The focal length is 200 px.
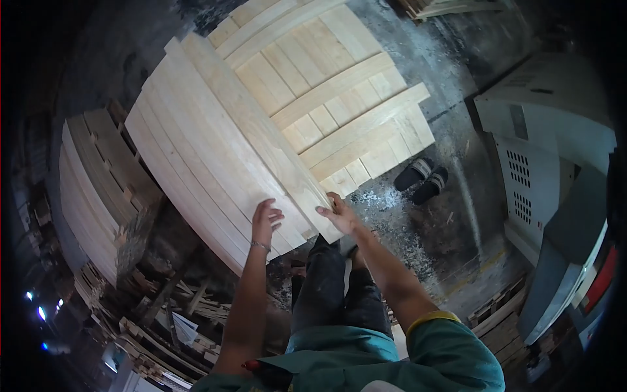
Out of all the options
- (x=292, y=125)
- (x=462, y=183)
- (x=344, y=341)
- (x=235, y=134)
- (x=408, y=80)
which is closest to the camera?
(x=344, y=341)

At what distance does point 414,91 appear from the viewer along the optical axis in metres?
0.540

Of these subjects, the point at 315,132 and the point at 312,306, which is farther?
the point at 315,132

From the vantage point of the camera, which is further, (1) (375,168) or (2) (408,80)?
(2) (408,80)

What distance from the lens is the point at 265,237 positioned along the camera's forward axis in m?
0.459

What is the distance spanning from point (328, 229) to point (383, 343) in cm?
36.5

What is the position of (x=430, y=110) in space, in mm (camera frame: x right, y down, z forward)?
(604, -468, 860)

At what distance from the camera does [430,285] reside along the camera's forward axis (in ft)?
4.329

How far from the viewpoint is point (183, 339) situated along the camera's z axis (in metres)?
0.762

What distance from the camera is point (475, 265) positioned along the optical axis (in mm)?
1241

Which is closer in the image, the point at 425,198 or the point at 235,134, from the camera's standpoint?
the point at 235,134

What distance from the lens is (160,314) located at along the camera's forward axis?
0.744 meters

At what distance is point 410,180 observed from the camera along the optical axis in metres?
1.015

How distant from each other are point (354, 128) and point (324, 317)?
1.886 ft

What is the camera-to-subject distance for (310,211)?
0.549m

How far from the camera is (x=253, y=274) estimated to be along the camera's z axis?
390 mm

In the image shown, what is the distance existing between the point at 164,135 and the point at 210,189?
26.0cm

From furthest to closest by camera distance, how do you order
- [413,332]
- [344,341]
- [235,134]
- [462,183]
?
1. [462,183]
2. [235,134]
3. [344,341]
4. [413,332]

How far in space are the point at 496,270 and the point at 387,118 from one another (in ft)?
6.242

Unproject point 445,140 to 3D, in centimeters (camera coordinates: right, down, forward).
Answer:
(71.8, -32.7, 91.1)

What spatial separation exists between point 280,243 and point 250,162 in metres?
0.287

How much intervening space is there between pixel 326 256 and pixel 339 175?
0.929 ft

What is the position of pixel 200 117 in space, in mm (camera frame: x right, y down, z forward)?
(-346, -246, 496)
